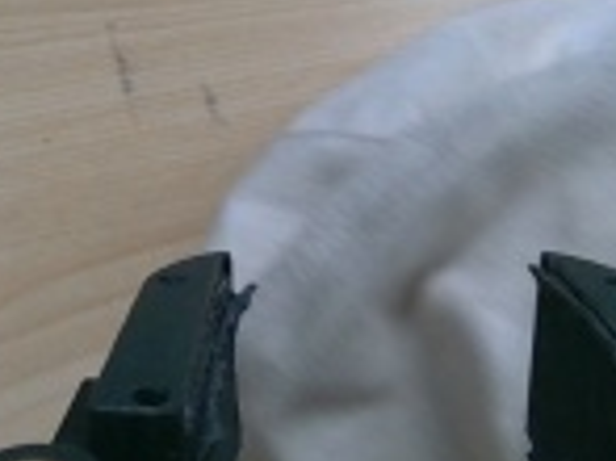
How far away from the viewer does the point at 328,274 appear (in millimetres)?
178

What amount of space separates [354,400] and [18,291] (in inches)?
3.37

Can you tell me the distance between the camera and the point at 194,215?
224mm

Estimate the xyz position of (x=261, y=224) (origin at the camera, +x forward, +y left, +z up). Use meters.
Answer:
(0.201, 0.010, 0.001)

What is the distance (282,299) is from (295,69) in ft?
0.32

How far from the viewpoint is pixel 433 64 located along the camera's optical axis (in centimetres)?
22.3

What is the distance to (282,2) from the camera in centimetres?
27.2

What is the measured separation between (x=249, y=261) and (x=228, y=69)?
3.20 inches

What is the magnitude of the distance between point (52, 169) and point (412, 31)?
11.1cm

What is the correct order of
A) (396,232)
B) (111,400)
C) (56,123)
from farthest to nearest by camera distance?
1. (56,123)
2. (396,232)
3. (111,400)

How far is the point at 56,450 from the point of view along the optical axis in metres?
0.07

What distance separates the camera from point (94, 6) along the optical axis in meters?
0.27

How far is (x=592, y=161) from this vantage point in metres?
0.18

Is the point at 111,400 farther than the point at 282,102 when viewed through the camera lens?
No

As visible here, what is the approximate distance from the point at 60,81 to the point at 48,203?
0.04 m

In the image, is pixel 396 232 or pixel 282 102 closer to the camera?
pixel 396 232

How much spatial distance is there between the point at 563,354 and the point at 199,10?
196 mm

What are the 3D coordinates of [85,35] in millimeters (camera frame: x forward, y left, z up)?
(258, 63, 55)

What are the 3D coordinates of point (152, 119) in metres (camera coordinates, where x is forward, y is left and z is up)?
(0.242, 0.041, 0.029)

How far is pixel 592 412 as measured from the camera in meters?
0.09

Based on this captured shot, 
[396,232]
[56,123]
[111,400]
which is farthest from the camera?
[56,123]

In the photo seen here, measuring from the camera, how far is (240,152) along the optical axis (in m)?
0.24

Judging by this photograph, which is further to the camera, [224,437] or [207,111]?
[207,111]
